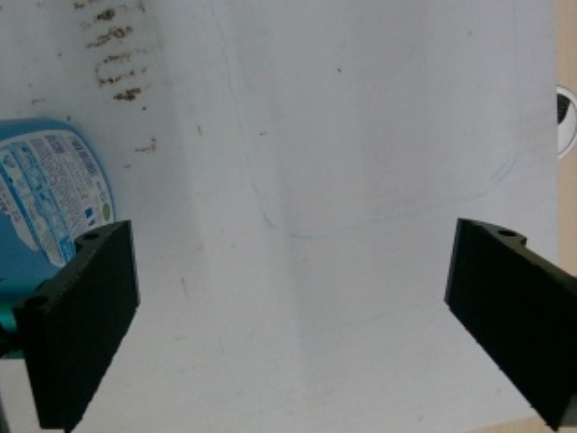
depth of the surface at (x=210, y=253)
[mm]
262 mm.
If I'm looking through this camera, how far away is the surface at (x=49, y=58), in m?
0.217 m.
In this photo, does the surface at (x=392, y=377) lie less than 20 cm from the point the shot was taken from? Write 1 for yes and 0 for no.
0
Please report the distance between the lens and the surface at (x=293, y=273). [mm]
274 mm.
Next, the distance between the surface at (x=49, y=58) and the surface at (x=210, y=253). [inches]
6.1 in.
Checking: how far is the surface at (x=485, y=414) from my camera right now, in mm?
329 mm.
